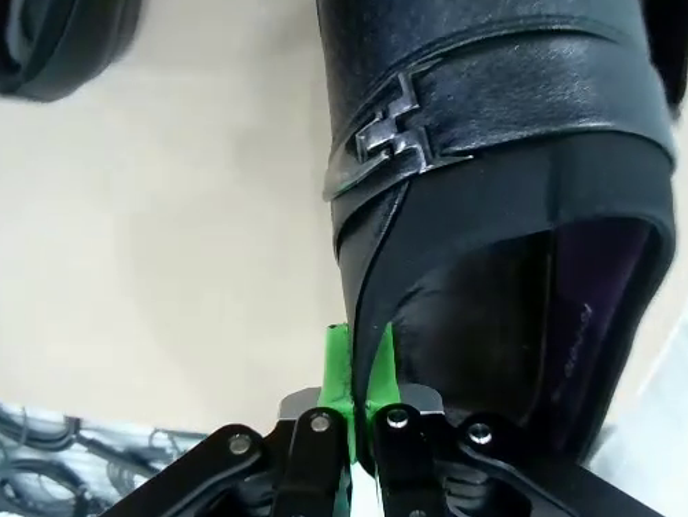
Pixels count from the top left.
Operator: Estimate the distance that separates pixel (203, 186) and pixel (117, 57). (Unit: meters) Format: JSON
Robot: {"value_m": 0.09}
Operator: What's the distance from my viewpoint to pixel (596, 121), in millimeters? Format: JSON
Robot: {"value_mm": 79}
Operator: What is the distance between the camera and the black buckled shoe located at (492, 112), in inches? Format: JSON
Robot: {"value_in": 3}
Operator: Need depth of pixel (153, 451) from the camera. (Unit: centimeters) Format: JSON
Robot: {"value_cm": 62}
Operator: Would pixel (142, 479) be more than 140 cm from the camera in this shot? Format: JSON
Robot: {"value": false}
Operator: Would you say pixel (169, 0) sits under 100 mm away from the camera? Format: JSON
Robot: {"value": false}
